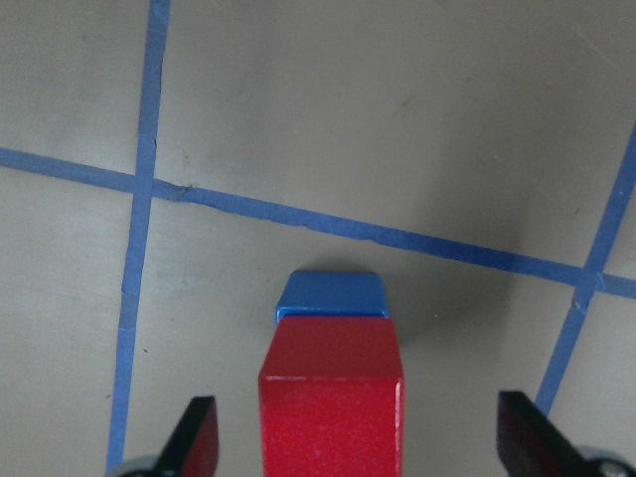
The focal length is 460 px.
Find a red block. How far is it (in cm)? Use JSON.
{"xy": [332, 377], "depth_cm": 15.9}
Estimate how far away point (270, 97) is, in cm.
22.7
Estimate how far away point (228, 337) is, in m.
0.260
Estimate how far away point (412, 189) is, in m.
0.233
